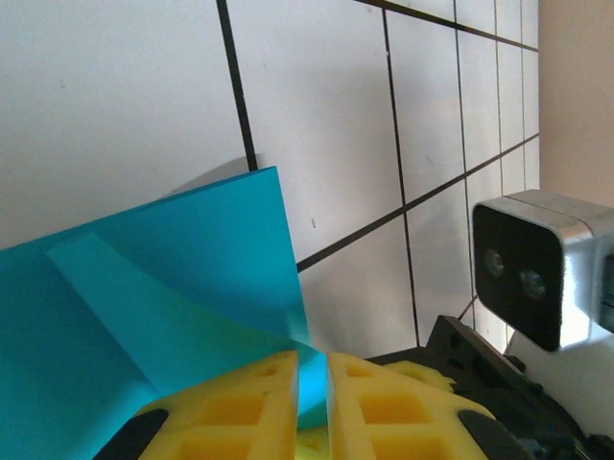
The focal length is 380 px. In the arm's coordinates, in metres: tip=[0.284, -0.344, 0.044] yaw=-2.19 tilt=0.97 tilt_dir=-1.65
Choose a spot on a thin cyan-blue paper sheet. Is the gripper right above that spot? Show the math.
Thin cyan-blue paper sheet: at (209, 246)
Going straight down, the gripper lands at: (232, 345)
Gap right in the picture: about -0.008 m
Gap up in the picture: about 0.030 m
Picture right, in the arm's axes = (cos(yaw), sin(yaw)) = (cos(-2.19), sin(-2.19)) = (-0.580, -0.814)
Picture up, in the arm's axes = (-sin(yaw), cos(yaw)) = (0.814, -0.580)
Move = gap right * picture right + gap up * picture up = -0.008 * (-0.580, -0.814) + 0.030 * (0.814, -0.580) = (0.029, -0.011) m
Goal = tip + move = (0.284, -0.344) + (0.029, -0.011) = (0.313, -0.355) m
Length of the move = sqrt(0.029^2 + (-0.011)^2) = 0.031 m
Lined up (within 0.02 m)? 0.031 >= 0.02, so no
